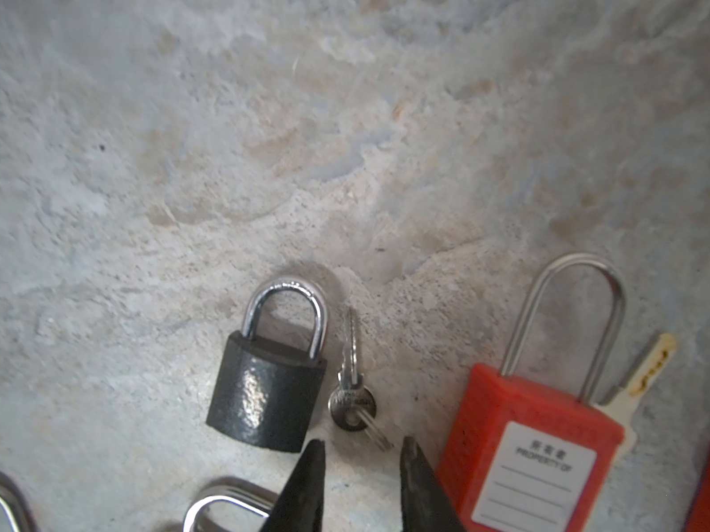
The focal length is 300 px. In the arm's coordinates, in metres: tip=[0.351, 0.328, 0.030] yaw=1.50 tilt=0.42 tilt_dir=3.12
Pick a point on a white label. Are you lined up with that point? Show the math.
White label: pixel (540, 468)
Where the gripper would land: (353, 436)
Gap right in the image ≈ 0.054 m
Gap up in the image ≈ 0.002 m
Image right, in the arm's axes = (cos(yaw), sin(yaw)) = (cos(1.50), sin(1.50)) = (0.071, 0.997)
Image up, in the arm's axes = (-sin(yaw), cos(yaw)) = (-0.997, 0.071)
Move = gap right * image right + gap up * image up = 0.054 * (0.071, 0.997) + 0.002 * (-0.997, 0.071) = (0.002, 0.054) m
Target = tip + move = (0.351, 0.328) + (0.002, 0.054) = (0.353, 0.382) m
Length of the move = sqrt(0.002^2 + 0.054^2) = 0.054 m
Lined up (within 0.02 m)? 0.054 >= 0.02, so no
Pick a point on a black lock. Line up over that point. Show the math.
Black lock: pixel (268, 377)
Where the gripper would land: (353, 436)
Gap right in the image ≈ -0.025 m
Gap up in the image ≈ 0.024 m
Image right, in the arm's axes = (cos(yaw), sin(yaw)) = (cos(1.50), sin(1.50)) = (0.071, 0.997)
Image up, in the arm's axes = (-sin(yaw), cos(yaw)) = (-0.997, 0.071)
Move = gap right * image right + gap up * image up = -0.025 * (0.071, 0.997) + 0.024 * (-0.997, 0.071) = (-0.026, -0.023) m
Target = tip + move = (0.351, 0.328) + (-0.026, -0.023) = (0.325, 0.305) m
Length of the move = sqrt((-0.026)^2 + (-0.023)^2) = 0.035 m
Lined up to begin with (within 0.02 m)? 0.035 >= 0.02, so no
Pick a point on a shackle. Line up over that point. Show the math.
Shackle: pixel (570, 259)
Where the gripper would land: (353, 436)
Gap right in the image ≈ 0.072 m
Gap up in the image ≈ 0.057 m
Image right, in the arm's axes = (cos(yaw), sin(yaw)) = (cos(1.50), sin(1.50)) = (0.071, 0.997)
Image up, in the arm's axes = (-sin(yaw), cos(yaw)) = (-0.997, 0.071)
Move = gap right * image right + gap up * image up = 0.072 * (0.071, 0.997) + 0.057 * (-0.997, 0.071) = (-0.052, 0.076) m
Target = tip + move = (0.351, 0.328) + (-0.052, 0.076) = (0.299, 0.404) m
Length of the move = sqrt((-0.052)^2 + 0.076^2) = 0.092 m
Lined up to begin with (within 0.02 m)? 0.092 >= 0.02, so no
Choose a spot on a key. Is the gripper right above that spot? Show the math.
Key: pixel (620, 407)
Where the gripper would land: (353, 436)
Gap right in the image ≈ 0.092 m
Gap up in the image ≈ 0.011 m
Image right, in the arm's axes = (cos(yaw), sin(yaw)) = (cos(1.50), sin(1.50)) = (0.071, 0.997)
Image up, in the arm's axes = (-sin(yaw), cos(yaw)) = (-0.997, 0.071)
Move = gap right * image right + gap up * image up = 0.092 * (0.071, 0.997) + 0.011 * (-0.997, 0.071) = (-0.004, 0.093) m
Target = tip + move = (0.351, 0.328) + (-0.004, 0.093) = (0.347, 0.421) m
Length of the move = sqrt((-0.004)^2 + 0.093^2) = 0.093 m
Lined up (within 0.02 m)? 0.093 >= 0.02, so no
